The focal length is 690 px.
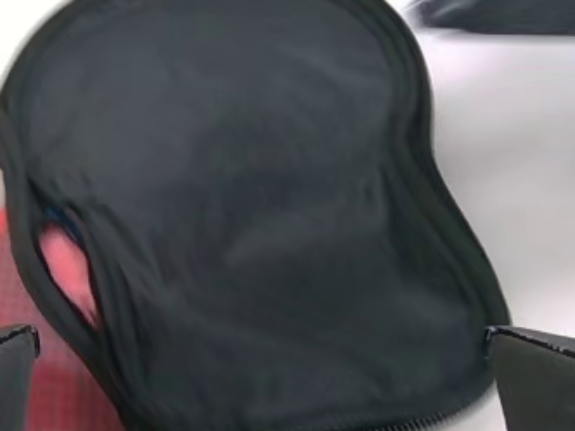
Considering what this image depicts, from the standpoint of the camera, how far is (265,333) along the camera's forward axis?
0.20 metres

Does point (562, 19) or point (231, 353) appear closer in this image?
point (562, 19)

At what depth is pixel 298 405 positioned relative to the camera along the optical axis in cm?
18.3

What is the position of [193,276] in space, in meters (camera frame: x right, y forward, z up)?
(-0.030, 0.218, -0.020)

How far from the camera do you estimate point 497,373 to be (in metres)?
0.11

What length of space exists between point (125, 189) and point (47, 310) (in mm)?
62

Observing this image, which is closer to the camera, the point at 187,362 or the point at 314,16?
the point at 187,362

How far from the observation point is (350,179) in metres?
0.25

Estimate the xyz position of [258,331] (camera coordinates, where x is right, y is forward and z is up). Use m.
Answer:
(-0.009, 0.202, -0.035)

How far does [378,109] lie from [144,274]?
11.5 cm

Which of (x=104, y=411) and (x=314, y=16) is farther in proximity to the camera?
(x=314, y=16)

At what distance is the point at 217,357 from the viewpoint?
7.66 inches

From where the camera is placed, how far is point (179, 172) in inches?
10.03

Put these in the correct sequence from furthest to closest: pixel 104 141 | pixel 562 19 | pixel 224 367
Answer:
pixel 104 141 → pixel 224 367 → pixel 562 19

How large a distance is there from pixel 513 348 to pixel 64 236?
0.534ft

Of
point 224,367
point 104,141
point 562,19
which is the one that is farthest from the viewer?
point 104,141

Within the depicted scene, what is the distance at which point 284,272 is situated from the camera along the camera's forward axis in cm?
21.8

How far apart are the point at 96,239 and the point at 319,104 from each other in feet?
0.35

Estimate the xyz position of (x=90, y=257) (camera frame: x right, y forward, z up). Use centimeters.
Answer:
(-6.4, 21.7, -1.3)

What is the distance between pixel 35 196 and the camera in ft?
0.80

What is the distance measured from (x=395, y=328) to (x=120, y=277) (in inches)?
3.44

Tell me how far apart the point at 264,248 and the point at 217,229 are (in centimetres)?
1.8

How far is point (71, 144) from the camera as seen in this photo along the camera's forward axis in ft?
0.88
